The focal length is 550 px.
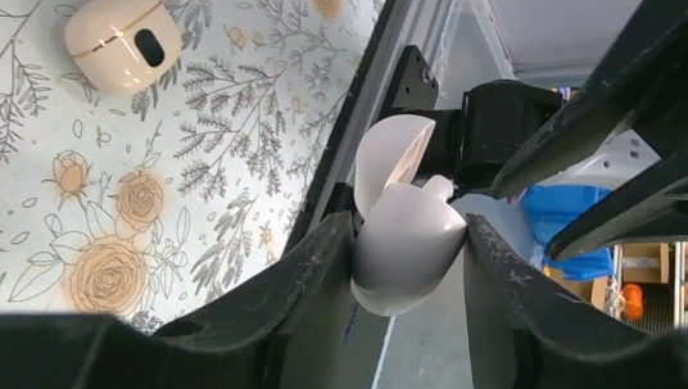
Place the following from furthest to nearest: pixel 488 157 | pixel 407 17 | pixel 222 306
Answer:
pixel 407 17
pixel 488 157
pixel 222 306

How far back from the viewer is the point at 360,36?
0.47 metres

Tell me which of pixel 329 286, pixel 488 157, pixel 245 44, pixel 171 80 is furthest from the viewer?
pixel 488 157

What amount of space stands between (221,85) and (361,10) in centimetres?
17.7

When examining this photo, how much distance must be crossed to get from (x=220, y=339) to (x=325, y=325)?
0.04m

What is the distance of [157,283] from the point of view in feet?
1.03

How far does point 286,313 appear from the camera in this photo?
0.273 ft

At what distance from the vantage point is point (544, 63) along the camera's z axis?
788 millimetres

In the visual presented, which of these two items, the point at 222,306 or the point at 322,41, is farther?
the point at 322,41

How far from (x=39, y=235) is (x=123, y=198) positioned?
43 mm

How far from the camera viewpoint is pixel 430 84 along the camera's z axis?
550mm

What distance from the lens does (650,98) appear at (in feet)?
0.60

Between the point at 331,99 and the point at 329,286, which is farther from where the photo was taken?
the point at 331,99

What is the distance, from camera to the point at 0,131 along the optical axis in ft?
0.82

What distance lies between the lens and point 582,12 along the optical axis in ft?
2.25

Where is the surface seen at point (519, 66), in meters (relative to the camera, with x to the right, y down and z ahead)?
(0.268, -0.195, 0.806)

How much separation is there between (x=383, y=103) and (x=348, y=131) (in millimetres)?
56

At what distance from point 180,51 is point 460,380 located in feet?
1.61

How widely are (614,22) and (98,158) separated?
65.8cm

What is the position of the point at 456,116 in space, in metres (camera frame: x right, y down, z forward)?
(0.095, -0.066, 0.456)

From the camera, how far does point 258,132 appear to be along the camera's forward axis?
0.37m

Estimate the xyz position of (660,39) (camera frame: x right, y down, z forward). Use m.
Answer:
(0.098, -0.048, 0.156)

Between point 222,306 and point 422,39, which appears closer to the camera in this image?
point 222,306
